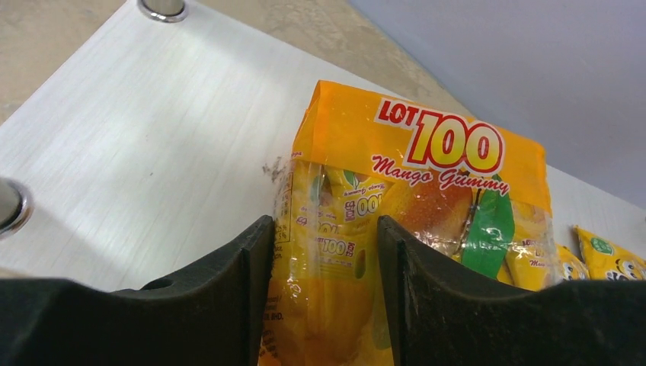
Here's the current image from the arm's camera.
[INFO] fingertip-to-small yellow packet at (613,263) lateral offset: right by 21 centimetres
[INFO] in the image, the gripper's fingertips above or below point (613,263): above
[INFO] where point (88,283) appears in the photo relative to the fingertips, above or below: below
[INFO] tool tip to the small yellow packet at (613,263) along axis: 2 centimetres
